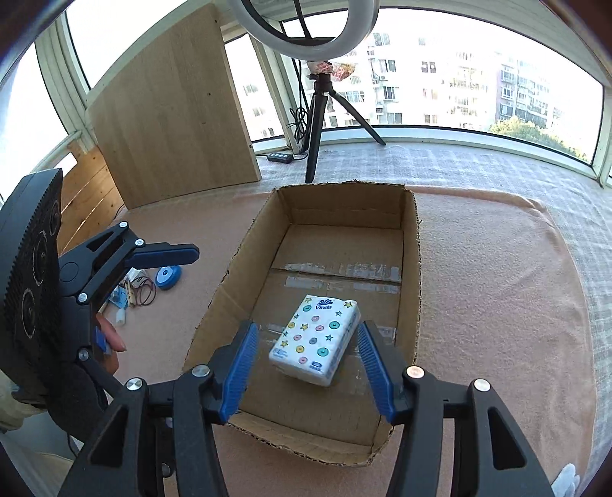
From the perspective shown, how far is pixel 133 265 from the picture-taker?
13.8cm

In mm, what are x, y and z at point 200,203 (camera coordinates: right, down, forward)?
(-230, -133, 461)

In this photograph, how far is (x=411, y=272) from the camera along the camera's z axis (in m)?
0.195

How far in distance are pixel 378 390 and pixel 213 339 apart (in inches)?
6.62

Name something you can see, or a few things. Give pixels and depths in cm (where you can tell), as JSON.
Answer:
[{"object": "open cardboard box", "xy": [411, 244]}, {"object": "blue tape roll", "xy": [168, 275], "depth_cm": 32.1}, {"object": "wooden panel", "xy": [172, 114], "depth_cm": 37.0}, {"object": "pinkish cloth", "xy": [497, 287], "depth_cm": 19.7}]

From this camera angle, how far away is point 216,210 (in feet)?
1.381

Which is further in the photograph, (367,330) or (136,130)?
(136,130)

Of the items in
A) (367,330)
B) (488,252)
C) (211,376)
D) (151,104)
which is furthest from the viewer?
(151,104)

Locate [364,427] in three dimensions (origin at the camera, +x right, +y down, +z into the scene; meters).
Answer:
(0.047, 0.135, 0.158)

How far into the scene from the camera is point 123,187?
0.558 meters

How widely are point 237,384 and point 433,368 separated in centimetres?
17.6

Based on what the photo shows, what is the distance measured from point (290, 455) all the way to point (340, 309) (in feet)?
0.471

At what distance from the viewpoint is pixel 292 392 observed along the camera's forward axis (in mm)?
193

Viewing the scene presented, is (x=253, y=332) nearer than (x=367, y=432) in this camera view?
Yes

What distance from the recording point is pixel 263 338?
0.235 meters

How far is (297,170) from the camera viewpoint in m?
0.436

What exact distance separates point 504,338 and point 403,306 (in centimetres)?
12.0

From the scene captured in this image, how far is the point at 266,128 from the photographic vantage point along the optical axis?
505mm
